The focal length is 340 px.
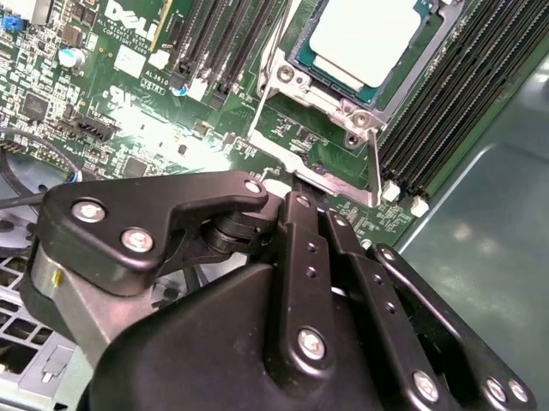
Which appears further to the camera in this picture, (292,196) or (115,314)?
(292,196)

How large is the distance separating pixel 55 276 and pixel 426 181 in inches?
7.36

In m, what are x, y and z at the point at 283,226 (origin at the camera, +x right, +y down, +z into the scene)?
(0.003, 0.007, 0.104)

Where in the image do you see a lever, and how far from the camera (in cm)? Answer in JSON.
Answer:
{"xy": [375, 163], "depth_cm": 18.5}

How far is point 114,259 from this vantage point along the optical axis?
0.064 metres

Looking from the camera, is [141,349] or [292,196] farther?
[292,196]

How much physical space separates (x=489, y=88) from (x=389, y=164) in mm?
64

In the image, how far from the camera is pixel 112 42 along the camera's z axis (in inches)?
6.58

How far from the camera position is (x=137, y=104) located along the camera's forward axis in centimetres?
18.0

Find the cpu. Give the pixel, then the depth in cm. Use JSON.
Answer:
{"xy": [370, 38], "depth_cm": 16.2}

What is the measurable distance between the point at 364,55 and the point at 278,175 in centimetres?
7.7

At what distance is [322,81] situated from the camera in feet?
0.568

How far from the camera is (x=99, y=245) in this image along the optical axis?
65mm

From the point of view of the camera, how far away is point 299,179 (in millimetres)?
148

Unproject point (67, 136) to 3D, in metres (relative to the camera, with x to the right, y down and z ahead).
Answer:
(-0.113, -0.037, 0.185)

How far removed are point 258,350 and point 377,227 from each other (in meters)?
0.166

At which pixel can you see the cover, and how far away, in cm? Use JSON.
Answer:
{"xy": [357, 116], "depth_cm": 17.9}

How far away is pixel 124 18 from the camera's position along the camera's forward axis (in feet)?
0.534

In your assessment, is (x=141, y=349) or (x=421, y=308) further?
(x=421, y=308)

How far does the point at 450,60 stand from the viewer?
0.565ft
